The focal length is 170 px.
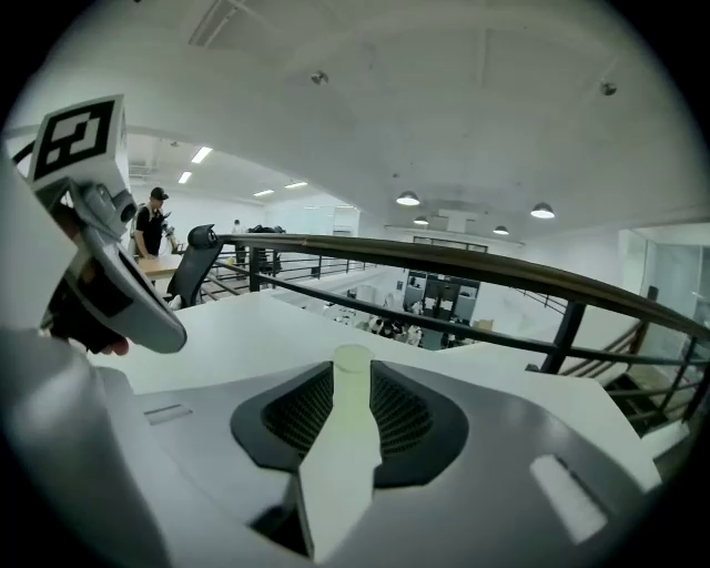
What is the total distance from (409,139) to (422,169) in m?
1.06

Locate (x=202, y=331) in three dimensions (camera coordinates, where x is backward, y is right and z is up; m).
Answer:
(-0.331, -0.384, -0.127)

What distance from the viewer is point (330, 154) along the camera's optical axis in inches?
107.60

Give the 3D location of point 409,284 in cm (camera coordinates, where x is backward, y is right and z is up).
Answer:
(-695.8, 239.4, -14.0)

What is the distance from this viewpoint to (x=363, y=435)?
17.5 cm

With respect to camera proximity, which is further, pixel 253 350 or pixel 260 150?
pixel 260 150

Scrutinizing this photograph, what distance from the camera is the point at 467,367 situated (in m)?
0.31

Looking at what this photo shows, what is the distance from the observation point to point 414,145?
9.474ft

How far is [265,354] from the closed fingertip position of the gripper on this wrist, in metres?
0.29

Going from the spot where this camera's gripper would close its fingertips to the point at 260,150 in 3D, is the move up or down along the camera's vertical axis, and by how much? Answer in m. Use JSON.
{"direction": "up", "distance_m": 1.926}

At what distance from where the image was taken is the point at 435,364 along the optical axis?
1.060ft

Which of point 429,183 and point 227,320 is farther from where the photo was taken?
point 429,183

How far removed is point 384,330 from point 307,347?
468.9 cm

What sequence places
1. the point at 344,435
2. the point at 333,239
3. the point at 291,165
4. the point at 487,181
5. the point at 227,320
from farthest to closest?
the point at 487,181, the point at 291,165, the point at 333,239, the point at 227,320, the point at 344,435

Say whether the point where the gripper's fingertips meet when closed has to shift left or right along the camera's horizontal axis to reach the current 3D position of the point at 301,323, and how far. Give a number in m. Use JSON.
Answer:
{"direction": "left", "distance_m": 0.142}

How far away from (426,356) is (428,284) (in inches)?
280.39

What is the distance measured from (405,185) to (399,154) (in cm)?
127.6

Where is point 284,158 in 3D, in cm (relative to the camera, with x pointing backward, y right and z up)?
(-219.5, -109.7, 195.2)

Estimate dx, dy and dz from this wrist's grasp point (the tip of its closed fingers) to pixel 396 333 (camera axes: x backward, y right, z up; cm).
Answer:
(-444.2, 121.4, -142.2)

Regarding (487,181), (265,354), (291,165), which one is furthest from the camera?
(487,181)

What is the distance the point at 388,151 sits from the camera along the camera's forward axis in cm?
313.4

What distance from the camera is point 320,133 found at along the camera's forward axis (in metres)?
2.29

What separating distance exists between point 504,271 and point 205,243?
1517mm

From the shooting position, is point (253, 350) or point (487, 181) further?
point (487, 181)

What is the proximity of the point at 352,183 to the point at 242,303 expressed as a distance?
3.92 m

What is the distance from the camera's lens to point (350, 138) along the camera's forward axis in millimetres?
2708

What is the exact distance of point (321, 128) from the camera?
223.0cm
